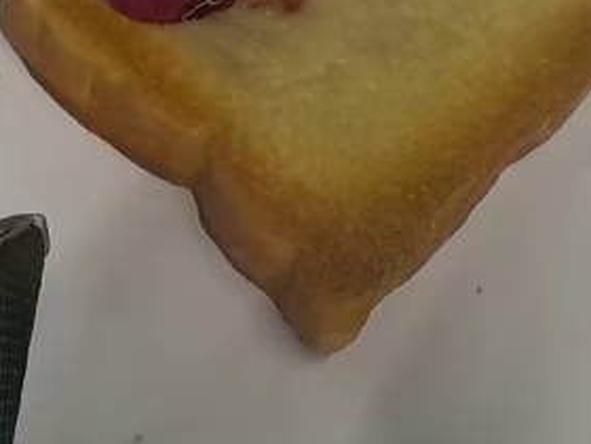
[INFO] the bread slice at <393, 53> depth value: 152 millimeters
[INFO] depth reading for the spot at <172, 127>: 140 millimeters
[INFO] the spot at <471, 318> depth: 155 millimeters
[INFO] viewer distance to the spot at <366, 197>: 136 millimeters
[INFO] the spot at <334, 53> camera distance: 150 millimeters
[INFO] the spot at <231, 155> range from camera: 136 millimeters
[INFO] the spot at <110, 136> depth (from camera): 157 millimeters
[INFO] the spot at <271, 307> camera depth: 151 millimeters
